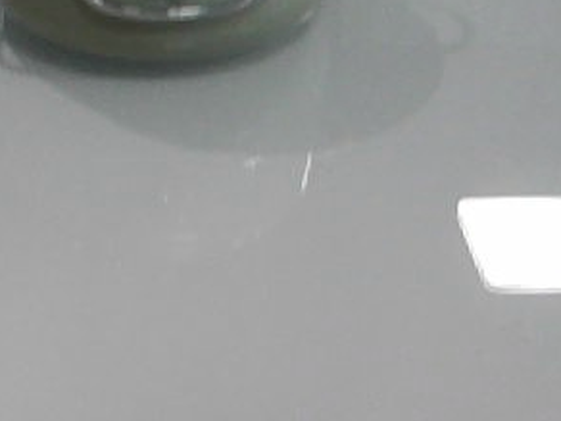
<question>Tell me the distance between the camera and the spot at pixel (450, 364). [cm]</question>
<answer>about 42.0 cm</answer>
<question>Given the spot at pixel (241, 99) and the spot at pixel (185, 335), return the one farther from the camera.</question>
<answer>the spot at pixel (241, 99)</answer>
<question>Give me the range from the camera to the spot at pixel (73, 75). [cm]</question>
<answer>about 59.7 cm</answer>
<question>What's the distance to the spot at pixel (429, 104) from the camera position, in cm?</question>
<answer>about 59.8 cm</answer>
